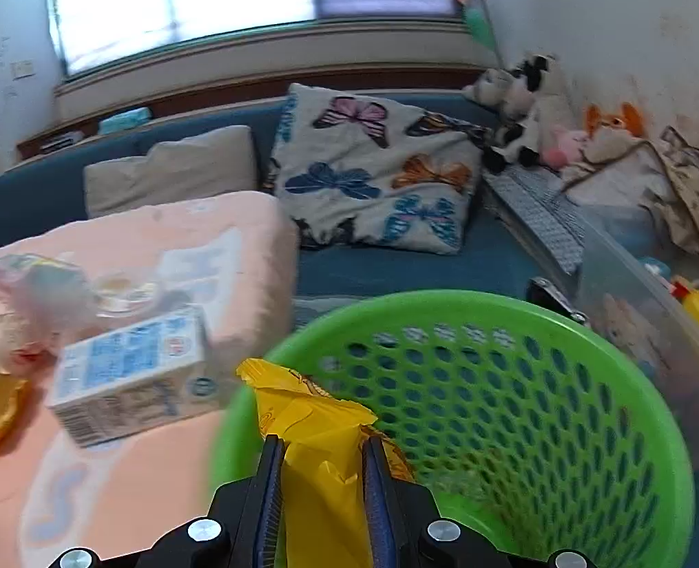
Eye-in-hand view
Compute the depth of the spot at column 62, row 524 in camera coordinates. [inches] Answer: roughly 6.7 in
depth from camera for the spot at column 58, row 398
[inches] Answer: roughly 8.0 in
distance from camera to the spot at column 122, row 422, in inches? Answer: roughly 8.7 in
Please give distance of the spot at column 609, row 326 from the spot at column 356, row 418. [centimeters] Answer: roughly 62.6 cm
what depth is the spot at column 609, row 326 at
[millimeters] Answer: roughly 588 mm
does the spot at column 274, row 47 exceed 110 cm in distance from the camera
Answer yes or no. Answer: yes
